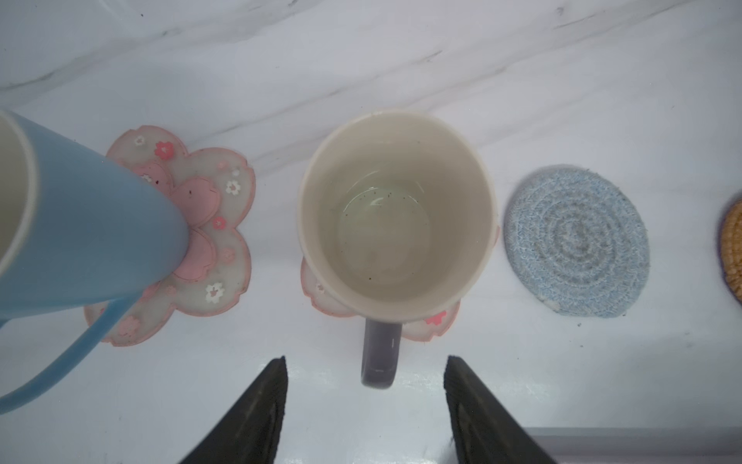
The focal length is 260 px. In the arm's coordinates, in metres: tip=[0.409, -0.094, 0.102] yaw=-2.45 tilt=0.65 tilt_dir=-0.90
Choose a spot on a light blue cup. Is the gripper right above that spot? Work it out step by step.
Light blue cup: pixel (94, 234)
Going straight down, the gripper lands at: (367, 356)
Offset right in the image ~ -0.123 m
Offset up in the image ~ 0.051 m
Image right, in the arm's axes = (cos(yaw), sin(yaw)) = (cos(-2.45), sin(-2.45)) = (-0.770, -0.638)
Image up, in the arm's axes = (-sin(yaw), cos(yaw)) = (0.638, -0.770)
Move = offset right * image right + offset up * image up = -0.123 * (-0.770, -0.638) + 0.051 * (0.638, -0.770) = (0.127, 0.039) m
Target = tip + move = (0.409, -0.094) + (0.127, 0.039) = (0.536, -0.055) m
Distance to move = sqrt(0.127**2 + 0.039**2) = 0.133 m
Lined up (within 0.02 m)? 0.133 >= 0.02, so no
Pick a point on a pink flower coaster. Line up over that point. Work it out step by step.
Pink flower coaster: pixel (207, 179)
Going straight down, the gripper lands at: (367, 356)
Offset right in the image ~ -0.123 m
Offset up in the image ~ 0.103 m
Image right, in the arm's axes = (cos(yaw), sin(yaw)) = (cos(-2.45), sin(-2.45)) = (-0.770, -0.638)
Image up, in the arm's axes = (-sin(yaw), cos(yaw)) = (0.638, -0.770)
Move = offset right * image right + offset up * image up = -0.123 * (-0.770, -0.638) + 0.103 * (0.638, -0.770) = (0.160, -0.001) m
Target = tip + move = (0.409, -0.094) + (0.160, -0.001) = (0.569, -0.095) m
Distance to move = sqrt(0.160**2 + (-0.001)**2) = 0.160 m
Already lined up (within 0.02 m)? 0.160 >= 0.02, so no
